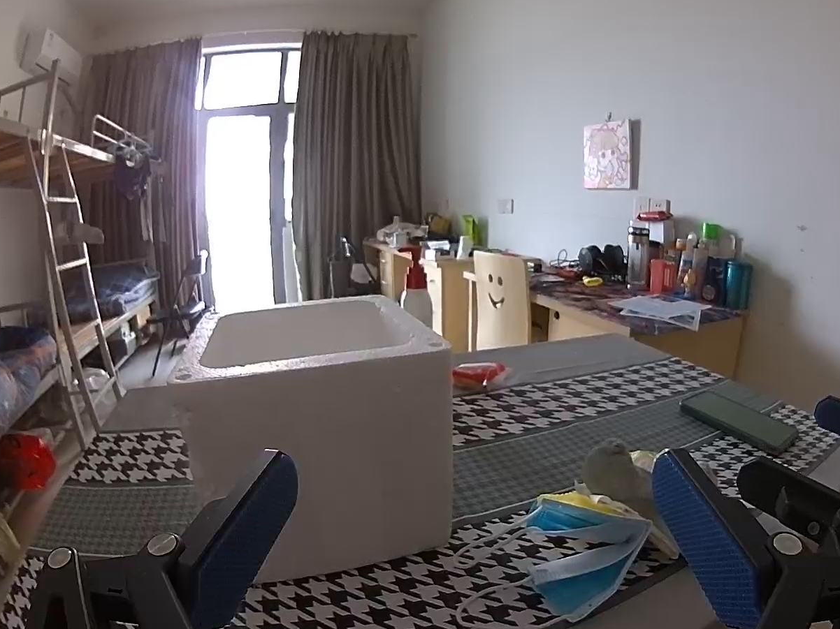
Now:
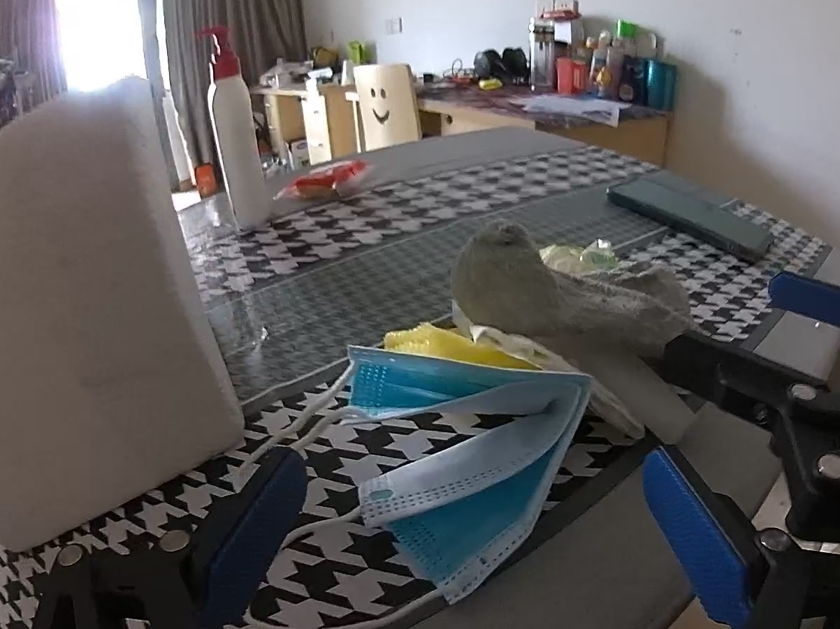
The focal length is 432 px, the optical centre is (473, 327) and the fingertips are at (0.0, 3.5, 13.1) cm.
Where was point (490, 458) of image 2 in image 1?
[598, 560]
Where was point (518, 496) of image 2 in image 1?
[609, 578]
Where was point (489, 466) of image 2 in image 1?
[597, 563]
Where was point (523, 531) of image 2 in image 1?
[610, 592]
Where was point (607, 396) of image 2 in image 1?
[660, 534]
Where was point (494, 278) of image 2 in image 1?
[607, 471]
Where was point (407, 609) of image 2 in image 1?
[547, 624]
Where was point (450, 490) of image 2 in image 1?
[577, 571]
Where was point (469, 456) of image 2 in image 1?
[587, 559]
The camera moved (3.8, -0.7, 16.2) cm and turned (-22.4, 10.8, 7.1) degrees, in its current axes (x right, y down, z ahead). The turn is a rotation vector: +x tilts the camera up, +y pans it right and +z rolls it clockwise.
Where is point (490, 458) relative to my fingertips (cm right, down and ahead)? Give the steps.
Same point in image 1: (598, 560)
Lens distortion: too large to triangulate
Depth by eye ≈ 14.8 cm
Right of the camera ≈ 0.6 cm
Down from the camera ≈ 4.7 cm
Offset = (right, down, depth) − fingertips = (0.6, 4.7, 14.8) − (0.0, 3.5, 13.1) = (0.6, 1.2, 1.7) cm
Between the fingers? maybe
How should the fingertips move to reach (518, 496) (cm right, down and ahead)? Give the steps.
Same point in image 1: (609, 578)
Lens distortion: too large to triangulate
Depth by eye ≈ 14.2 cm
Right of the camera ≈ 1.6 cm
Down from the camera ≈ 5.9 cm
Offset = (right, down, depth) − fingertips = (1.6, 5.9, 14.2) − (0.0, 3.5, 13.1) = (1.6, 2.4, 1.1) cm
Between the fingers? no
